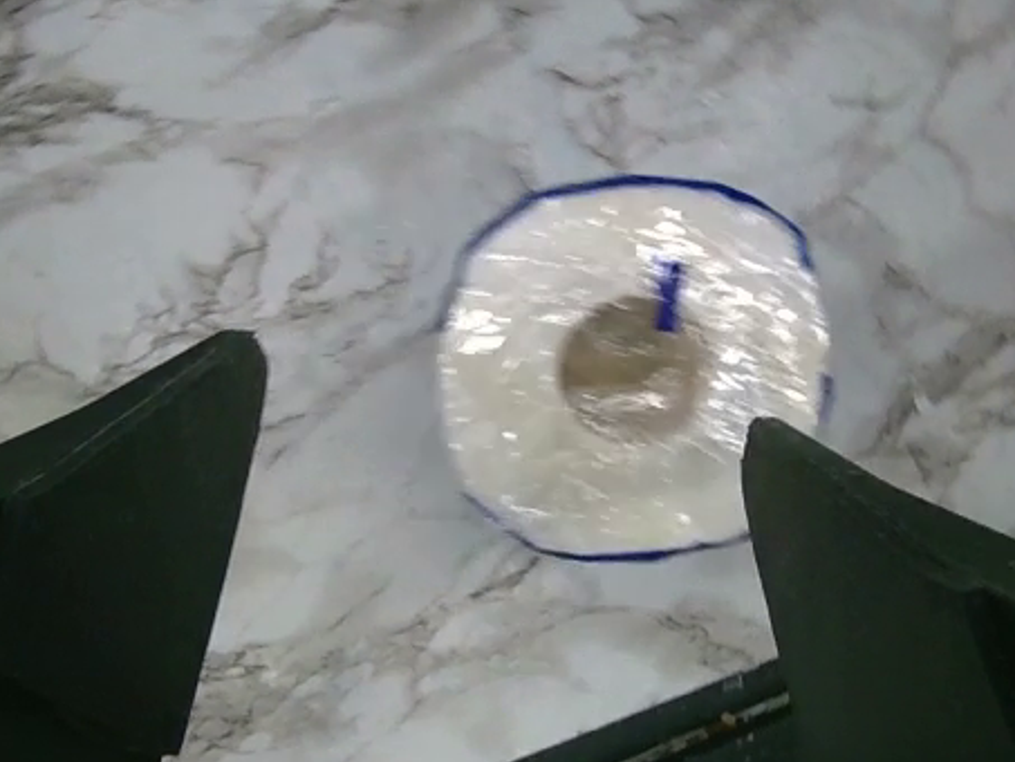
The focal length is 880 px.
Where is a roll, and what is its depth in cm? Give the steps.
Location: (632, 317)
Edge pixels: (440, 368), (825, 368)
Size in pixels = 825 - 440 = 385 px
Physical size ~ 10.2 cm
Distance from the camera = focal length * physical size / size in pixels = 880 * 10.2 / 385 = 23.3 cm
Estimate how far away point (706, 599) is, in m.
0.343
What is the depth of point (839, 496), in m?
0.106
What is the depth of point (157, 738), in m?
0.112
